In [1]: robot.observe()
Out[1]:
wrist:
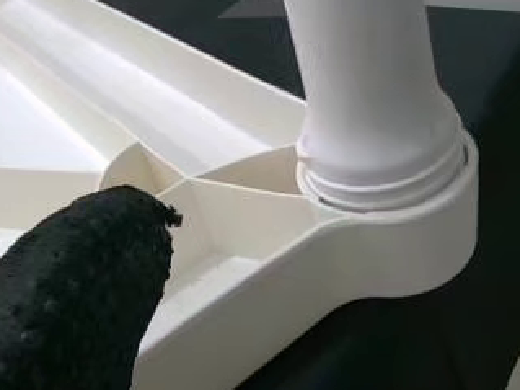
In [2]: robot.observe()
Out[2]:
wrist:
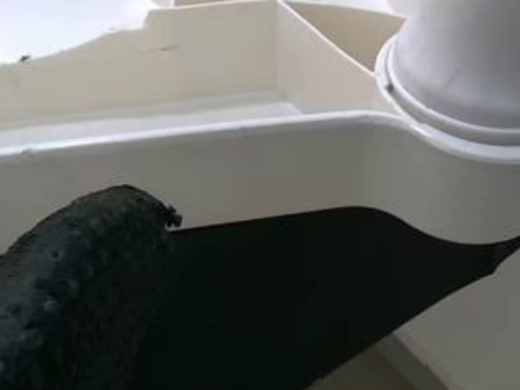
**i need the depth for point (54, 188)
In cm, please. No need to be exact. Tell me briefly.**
Point (54, 188) appears at a camera distance of 16cm.

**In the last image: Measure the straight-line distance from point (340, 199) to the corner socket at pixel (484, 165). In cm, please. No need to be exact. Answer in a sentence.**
The actual distance between point (340, 199) and the corner socket at pixel (484, 165) is close to 4cm.

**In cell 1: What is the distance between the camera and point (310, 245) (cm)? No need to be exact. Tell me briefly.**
In camera coordinates, point (310, 245) has a depth of 18cm.

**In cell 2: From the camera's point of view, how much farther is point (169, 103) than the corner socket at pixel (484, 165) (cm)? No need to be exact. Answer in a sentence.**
The additional distance from the camera to point (169, 103), beyond the corner socket at pixel (484, 165), is 5cm.

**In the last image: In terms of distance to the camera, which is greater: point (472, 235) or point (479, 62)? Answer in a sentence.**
Comparing point (479, 62) and point (472, 235), the more distant object is point (472, 235).

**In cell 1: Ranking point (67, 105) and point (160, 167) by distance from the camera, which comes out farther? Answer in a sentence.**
Of the pair point (67, 105) and point (160, 167), the one farther out is point (67, 105).

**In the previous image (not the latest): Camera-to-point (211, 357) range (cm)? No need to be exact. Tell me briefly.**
Point (211, 357) has a depth from the camera of 18cm.

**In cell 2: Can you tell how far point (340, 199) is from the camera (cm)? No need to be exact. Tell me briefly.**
The depth of point (340, 199) is 17cm.

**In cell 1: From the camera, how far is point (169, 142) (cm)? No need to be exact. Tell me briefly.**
The distance between the lens and point (169, 142) is 29cm.

